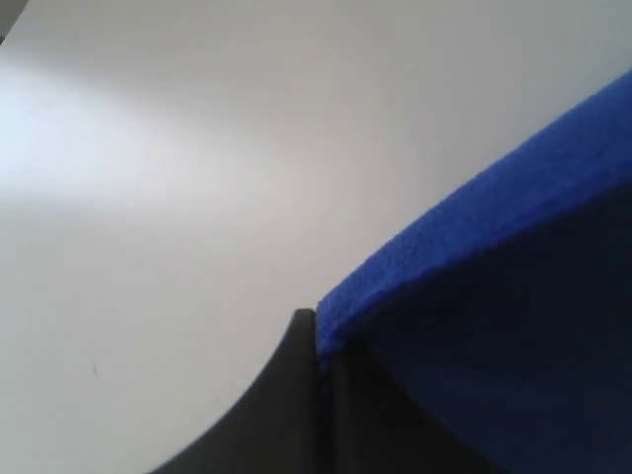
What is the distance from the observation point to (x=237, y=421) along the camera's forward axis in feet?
0.235

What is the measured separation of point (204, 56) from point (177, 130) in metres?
0.047

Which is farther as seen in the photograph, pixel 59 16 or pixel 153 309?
pixel 59 16

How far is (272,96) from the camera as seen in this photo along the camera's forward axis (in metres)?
0.258

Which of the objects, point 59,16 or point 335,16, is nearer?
point 335,16

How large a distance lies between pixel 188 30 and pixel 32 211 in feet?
0.640

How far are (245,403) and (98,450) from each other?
0.933 ft

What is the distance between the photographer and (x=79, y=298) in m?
0.334

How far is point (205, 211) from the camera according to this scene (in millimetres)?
277

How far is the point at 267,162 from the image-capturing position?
0.256 meters

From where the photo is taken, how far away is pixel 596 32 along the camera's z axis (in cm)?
17.6

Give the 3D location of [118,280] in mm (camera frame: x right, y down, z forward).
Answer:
(-125, 42, 313)

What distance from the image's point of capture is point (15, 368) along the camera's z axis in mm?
367

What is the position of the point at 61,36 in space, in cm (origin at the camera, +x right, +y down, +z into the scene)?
(-19.5, -13.8, 37.9)

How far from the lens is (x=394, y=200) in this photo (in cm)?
21.4

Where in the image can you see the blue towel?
(495,295)

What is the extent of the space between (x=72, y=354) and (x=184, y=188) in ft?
0.477
